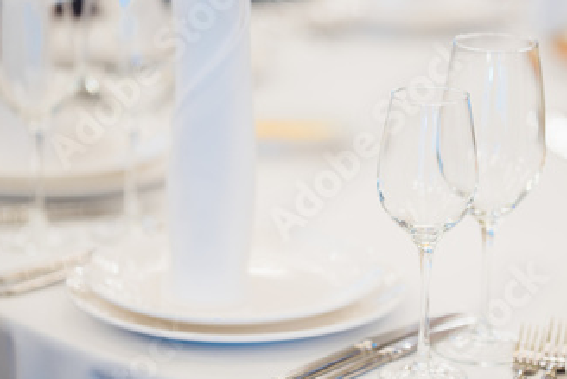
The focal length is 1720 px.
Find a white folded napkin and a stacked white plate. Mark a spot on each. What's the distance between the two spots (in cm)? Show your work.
White folded napkin: pixel (210, 104), depth ~ 126.1 cm
Stacked white plate: pixel (251, 319), depth ~ 124.2 cm
Difference in the image plane ~ 15.9 cm
Depth difference = 126.1 - 124.2 = 1.9 cm
Distance = sqrt(difference in the image plane**2 + depth difference**2) = sqrt(15.9**2 + 1.9**2) = 16.0 cm
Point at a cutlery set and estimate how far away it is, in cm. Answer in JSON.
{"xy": [362, 357], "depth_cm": 122.7}
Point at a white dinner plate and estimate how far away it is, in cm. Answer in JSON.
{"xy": [241, 331], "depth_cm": 125.1}
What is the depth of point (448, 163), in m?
1.151
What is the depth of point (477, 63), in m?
1.249
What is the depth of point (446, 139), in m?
1.148
